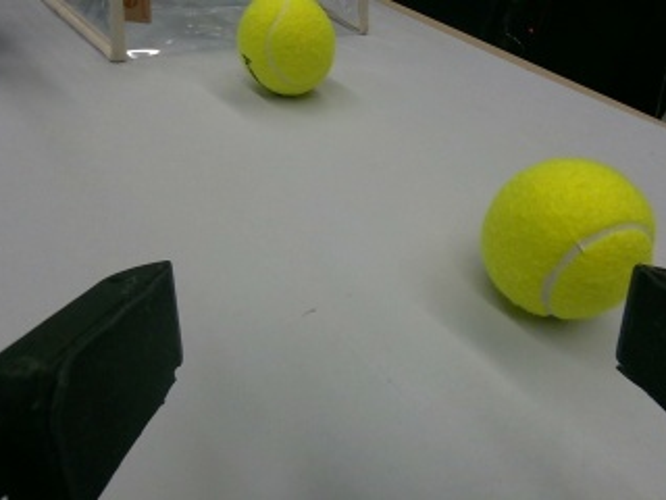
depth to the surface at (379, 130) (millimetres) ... 307
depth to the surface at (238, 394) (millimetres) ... 152
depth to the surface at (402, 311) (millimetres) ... 188
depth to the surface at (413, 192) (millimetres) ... 255
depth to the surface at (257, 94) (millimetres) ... 321
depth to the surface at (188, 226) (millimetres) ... 210
